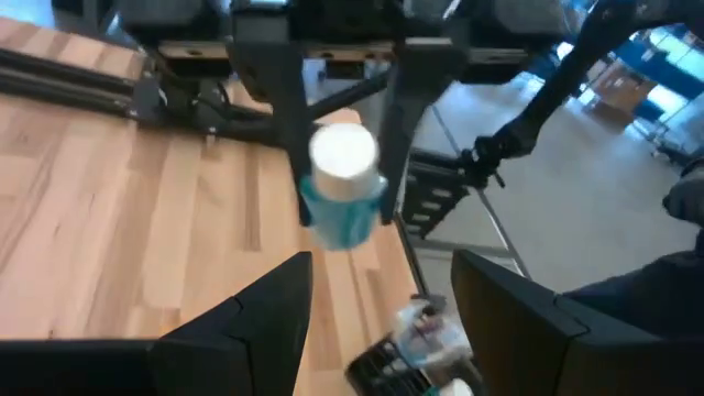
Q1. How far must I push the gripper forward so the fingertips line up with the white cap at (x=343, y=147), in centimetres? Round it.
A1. 2 cm

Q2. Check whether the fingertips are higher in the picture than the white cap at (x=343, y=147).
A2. no

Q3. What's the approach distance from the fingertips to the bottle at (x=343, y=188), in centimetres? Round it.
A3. 2 cm

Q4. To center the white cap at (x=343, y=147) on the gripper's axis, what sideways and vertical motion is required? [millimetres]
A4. left by 14 mm / up by 32 mm

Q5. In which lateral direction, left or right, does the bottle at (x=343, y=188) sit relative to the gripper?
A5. left

